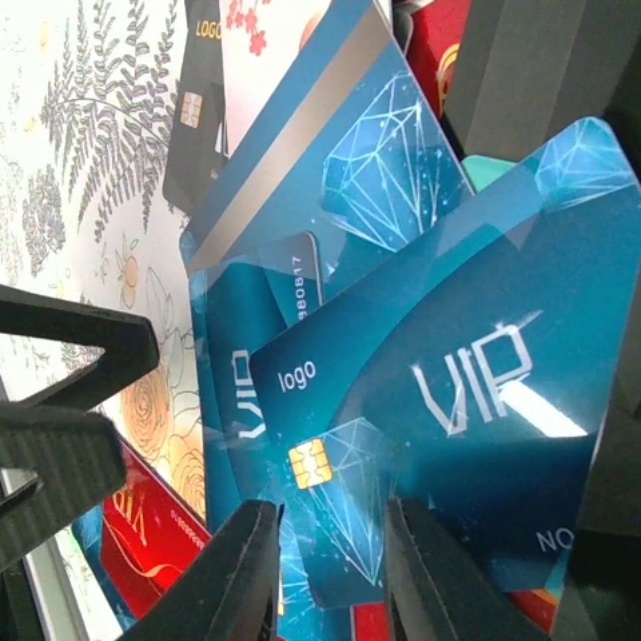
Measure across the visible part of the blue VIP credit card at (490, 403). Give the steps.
Real span ~ 4.7 cm
Edges: (388, 260), (573, 518)
Apparent span = sqrt((573 - 388)**2 + (518 - 260)**2) = 317 px
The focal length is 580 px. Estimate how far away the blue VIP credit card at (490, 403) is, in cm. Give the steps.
Distance = focal length * real span / apparent span = 580 * 4.7 / 317 = 8.6 cm
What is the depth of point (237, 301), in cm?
13.4
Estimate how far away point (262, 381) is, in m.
0.127
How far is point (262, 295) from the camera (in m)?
0.126
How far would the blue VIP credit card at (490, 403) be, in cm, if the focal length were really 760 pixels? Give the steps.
Distance = focal length * real span / apparent span = 760 * 4.7 / 317 = 11.3 cm
